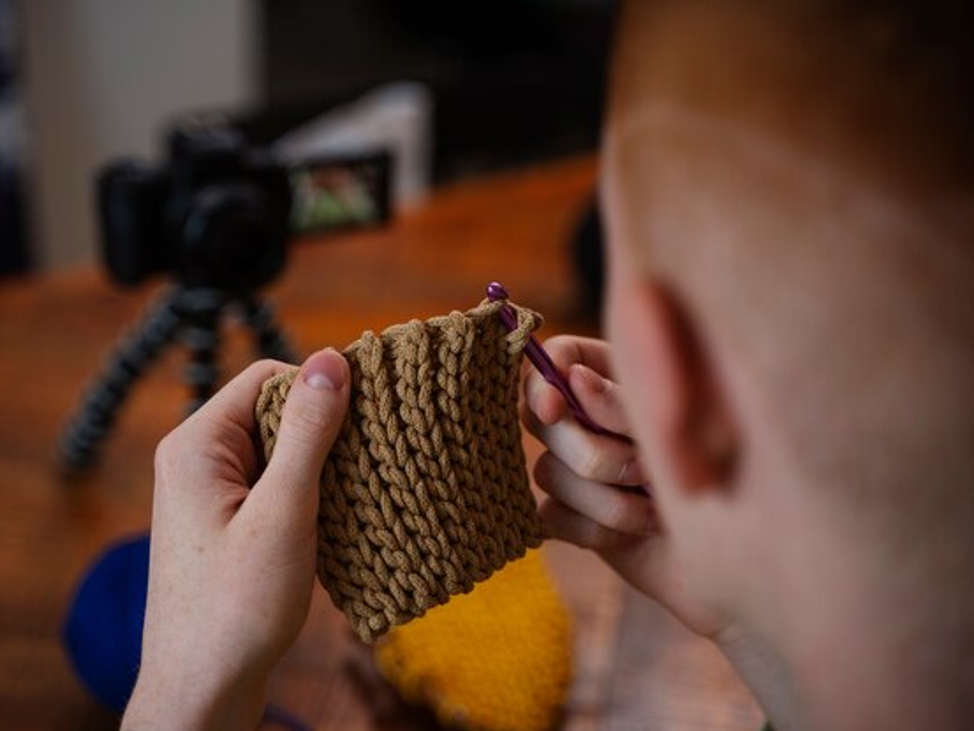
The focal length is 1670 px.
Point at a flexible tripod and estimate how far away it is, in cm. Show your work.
Location: (147, 349)
Endpoints: (60, 443), (258, 298)
Apparent span = sqrt((258 - 60)**2 + (443 - 298)**2) = 245 px
Real span ~ 14.6 cm
Distance = focal length * real span / apparent span = 1670 * 14.6 / 245 = 99.5 cm
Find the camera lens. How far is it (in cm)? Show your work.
Location: (233, 238)
Endpoints: (213, 187), (250, 289)
Apparent span = sqrt((250 - 213)**2 + (289 - 187)**2) = 109 px
Real span ~ 6.3 cm
Distance = focal length * real span / apparent span = 1670 * 6.3 / 109 = 96.5 cm
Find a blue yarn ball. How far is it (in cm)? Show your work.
Location: (110, 620)
Endpoints: (99, 698), (122, 541)
Apparent span = sqrt((122 - 99)**2 + (698 - 541)**2) = 159 px
Real span ~ 7.5 cm
Distance = focal length * real span / apparent span = 1670 * 7.5 / 159 = 78.8 cm
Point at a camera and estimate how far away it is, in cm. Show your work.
Location: (229, 206)
Endpoints: (99, 221), (388, 185)
Apparent span = sqrt((388 - 99)**2 + (221 - 185)**2) = 291 px
Real span ~ 17.0 cm
Distance = focal length * real span / apparent span = 1670 * 17.0 / 291 = 97.6 cm
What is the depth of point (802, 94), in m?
0.540
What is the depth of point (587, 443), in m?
0.732
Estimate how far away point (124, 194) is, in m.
0.961
